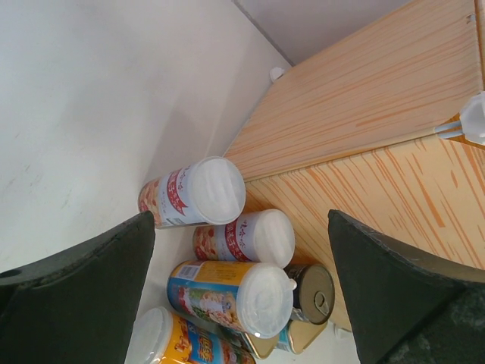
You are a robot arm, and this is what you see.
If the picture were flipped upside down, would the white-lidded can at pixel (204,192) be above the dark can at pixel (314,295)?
no
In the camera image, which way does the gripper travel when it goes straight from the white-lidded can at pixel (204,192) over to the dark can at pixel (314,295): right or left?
right
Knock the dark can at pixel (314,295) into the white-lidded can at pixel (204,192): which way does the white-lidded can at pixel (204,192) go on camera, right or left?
left
